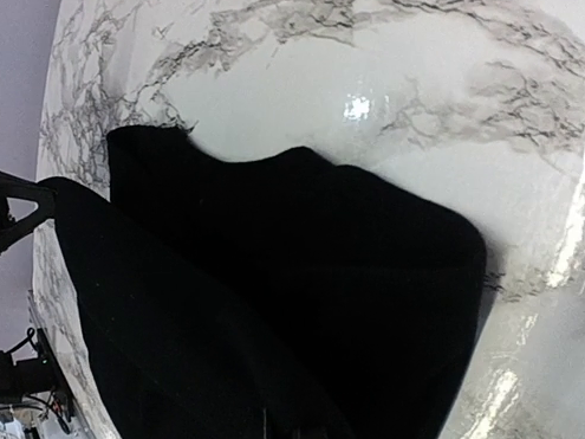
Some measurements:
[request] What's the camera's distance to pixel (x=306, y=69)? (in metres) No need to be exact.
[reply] Approx. 0.18 m
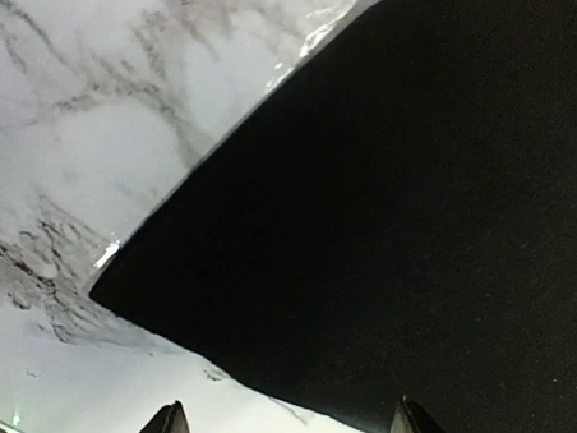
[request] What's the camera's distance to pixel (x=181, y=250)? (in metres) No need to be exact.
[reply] Approx. 0.10 m
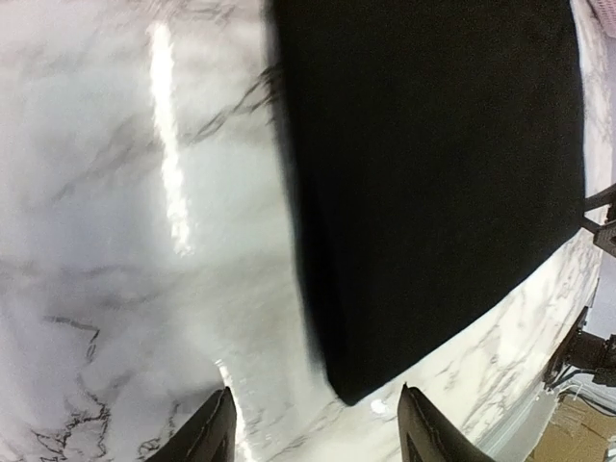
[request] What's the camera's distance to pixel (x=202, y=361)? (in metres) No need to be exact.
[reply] Approx. 0.09 m
